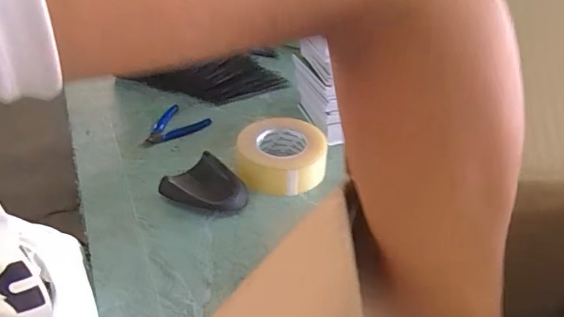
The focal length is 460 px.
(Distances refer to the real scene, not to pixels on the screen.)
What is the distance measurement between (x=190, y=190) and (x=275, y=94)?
1.098 ft

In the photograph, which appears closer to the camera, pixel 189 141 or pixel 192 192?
pixel 192 192

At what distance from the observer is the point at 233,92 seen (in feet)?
2.982

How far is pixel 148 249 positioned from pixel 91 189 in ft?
0.526

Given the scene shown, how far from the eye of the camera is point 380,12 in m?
0.159

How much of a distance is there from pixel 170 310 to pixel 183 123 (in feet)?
1.270

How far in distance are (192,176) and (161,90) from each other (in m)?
0.316

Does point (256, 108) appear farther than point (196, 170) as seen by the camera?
Yes

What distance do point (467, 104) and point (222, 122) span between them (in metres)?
0.689

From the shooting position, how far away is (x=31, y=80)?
126mm

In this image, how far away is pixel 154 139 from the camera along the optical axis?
0.769 m

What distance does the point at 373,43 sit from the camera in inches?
6.54

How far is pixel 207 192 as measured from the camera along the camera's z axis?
64.4 cm

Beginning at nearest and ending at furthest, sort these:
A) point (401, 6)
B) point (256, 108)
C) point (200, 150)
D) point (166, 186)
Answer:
point (401, 6)
point (166, 186)
point (200, 150)
point (256, 108)

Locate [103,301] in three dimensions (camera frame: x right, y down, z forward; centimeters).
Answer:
(-20.1, 16.1, 51.3)

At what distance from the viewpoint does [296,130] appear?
2.351 ft

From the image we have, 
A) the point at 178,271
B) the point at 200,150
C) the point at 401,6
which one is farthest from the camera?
the point at 200,150

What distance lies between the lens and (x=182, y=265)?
0.556 metres

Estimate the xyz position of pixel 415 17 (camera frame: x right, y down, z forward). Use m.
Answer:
(0.047, -0.050, 0.160)

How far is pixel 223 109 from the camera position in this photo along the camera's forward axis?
0.868 meters

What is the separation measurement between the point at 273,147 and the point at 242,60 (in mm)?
292

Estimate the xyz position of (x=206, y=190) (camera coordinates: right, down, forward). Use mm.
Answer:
(-107, 45, 647)
